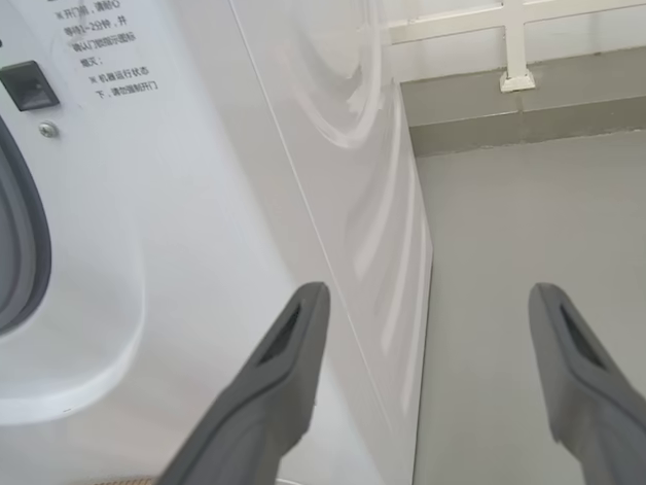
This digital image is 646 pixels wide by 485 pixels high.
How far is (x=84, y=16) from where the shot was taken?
21.4 centimetres

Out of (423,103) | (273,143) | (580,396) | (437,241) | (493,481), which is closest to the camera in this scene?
(580,396)

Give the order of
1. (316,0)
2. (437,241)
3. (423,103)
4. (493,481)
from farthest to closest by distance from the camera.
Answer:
(423,103) > (437,241) > (493,481) > (316,0)

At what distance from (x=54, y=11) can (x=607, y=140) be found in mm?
923

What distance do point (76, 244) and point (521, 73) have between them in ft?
2.892

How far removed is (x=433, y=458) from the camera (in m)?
0.532

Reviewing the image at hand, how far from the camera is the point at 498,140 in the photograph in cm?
95.2

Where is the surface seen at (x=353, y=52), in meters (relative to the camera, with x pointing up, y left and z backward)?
(0.169, -0.026, -0.439)

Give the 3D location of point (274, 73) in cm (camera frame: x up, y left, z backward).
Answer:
(9.4, 2.7, -28.4)

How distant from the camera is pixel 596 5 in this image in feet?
2.825

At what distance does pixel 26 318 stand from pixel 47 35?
244 mm

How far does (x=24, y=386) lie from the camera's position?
17.74 inches

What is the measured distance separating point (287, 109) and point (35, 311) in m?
0.236

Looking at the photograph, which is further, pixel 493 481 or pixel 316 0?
pixel 493 481

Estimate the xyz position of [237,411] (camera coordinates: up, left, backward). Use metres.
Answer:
(-0.024, 0.012, -0.076)

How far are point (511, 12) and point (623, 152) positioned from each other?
0.337 meters

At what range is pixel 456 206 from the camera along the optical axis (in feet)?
2.837

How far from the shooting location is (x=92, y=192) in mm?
299

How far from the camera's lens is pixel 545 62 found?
1.043 metres

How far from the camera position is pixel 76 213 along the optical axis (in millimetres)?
314

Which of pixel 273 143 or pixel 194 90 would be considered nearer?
pixel 194 90

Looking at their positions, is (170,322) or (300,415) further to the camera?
(170,322)

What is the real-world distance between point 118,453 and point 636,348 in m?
0.537
